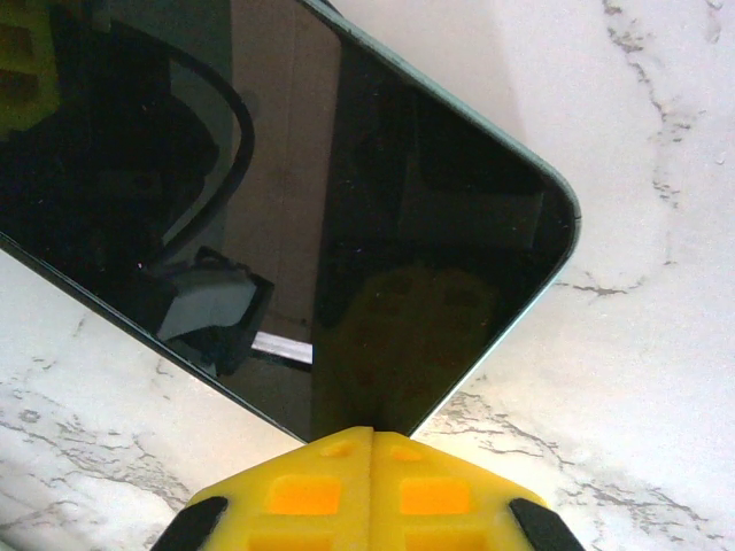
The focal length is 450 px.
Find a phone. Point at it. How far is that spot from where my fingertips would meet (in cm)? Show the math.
Where the fingertips would meet: at (370, 453), depth ≈ 9.3 cm
Phone: at (233, 175), depth ≈ 8.0 cm
Ahead = object depth − fingertip depth = 8.0 − 9.3 = -1.3 cm
Right of the fingertips ≈ -2.4 cm
Down from the fingertips ≈ -5.4 cm
Distance = √(ahead² + right² + down²) = √((-1.3)² + (-2.4)² + (-5.4)²) = 6.1 cm
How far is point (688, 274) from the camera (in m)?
0.089
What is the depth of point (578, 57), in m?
0.080
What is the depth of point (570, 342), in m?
0.096
